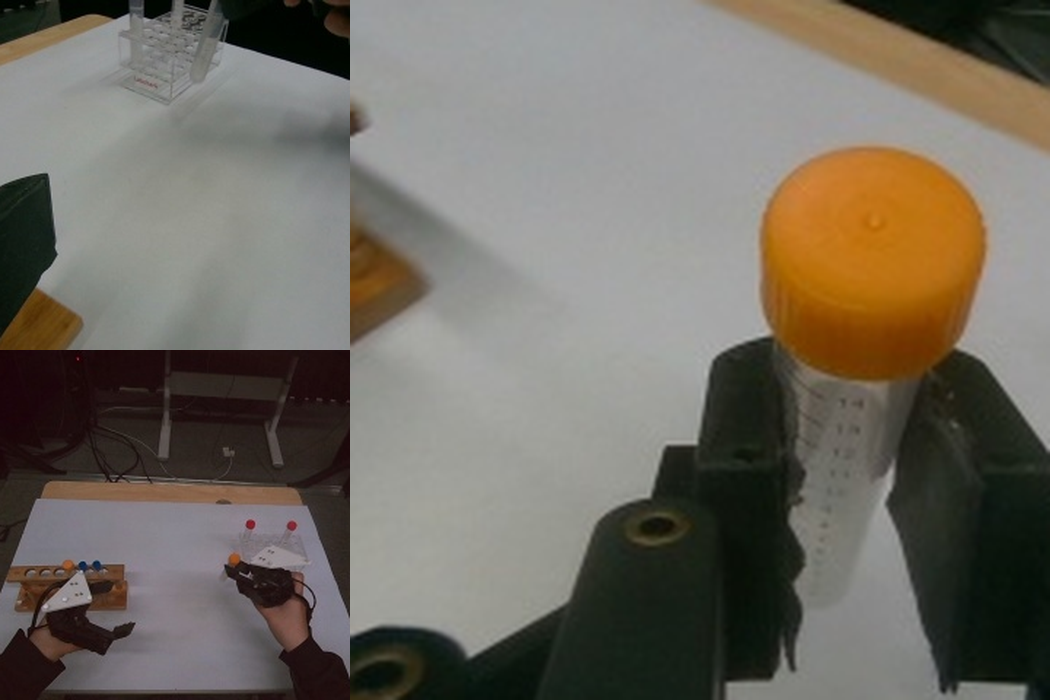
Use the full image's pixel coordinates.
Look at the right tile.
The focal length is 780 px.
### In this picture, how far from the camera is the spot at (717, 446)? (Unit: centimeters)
7.9 cm

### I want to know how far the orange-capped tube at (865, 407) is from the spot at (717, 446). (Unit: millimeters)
16 mm

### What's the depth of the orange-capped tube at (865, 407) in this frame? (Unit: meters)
0.080 m

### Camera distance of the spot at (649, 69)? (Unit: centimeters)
44.2 cm

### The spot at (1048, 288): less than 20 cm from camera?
no

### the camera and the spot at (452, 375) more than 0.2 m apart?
yes

